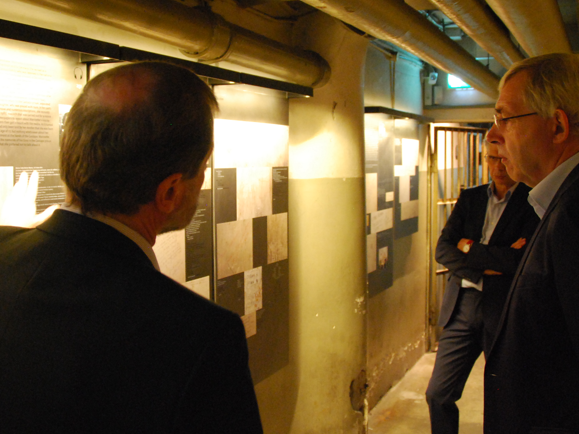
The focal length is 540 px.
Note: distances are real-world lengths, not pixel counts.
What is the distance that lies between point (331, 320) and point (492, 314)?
93 centimetres

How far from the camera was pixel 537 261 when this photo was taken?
142 cm

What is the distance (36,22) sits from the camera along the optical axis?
1.78 m

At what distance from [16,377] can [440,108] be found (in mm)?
5825

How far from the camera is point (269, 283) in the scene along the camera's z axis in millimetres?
2928

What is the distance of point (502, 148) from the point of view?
175cm

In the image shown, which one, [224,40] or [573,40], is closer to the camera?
[224,40]

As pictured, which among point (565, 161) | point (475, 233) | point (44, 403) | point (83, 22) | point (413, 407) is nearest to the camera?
point (44, 403)

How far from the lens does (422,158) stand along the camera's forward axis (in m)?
5.38

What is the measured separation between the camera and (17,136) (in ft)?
5.29

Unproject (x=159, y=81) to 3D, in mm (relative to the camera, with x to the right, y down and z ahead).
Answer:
(-215, -224, 867)

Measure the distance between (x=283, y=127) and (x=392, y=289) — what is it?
91.5 inches

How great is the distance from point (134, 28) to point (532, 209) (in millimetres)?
2236

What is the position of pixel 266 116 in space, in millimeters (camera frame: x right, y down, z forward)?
(-121, -524, 2769)

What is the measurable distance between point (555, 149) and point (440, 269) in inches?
161

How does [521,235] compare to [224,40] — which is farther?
[521,235]

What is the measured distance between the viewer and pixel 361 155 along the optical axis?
3379 mm

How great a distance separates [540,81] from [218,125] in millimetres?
1350

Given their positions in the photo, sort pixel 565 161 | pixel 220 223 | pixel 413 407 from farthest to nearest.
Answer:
pixel 413 407
pixel 220 223
pixel 565 161

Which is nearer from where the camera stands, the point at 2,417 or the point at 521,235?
the point at 2,417

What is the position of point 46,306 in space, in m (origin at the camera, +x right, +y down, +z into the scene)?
(-0.36, 0.13, 0.77)

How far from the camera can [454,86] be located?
5.94 meters

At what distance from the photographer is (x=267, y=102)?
2780 mm
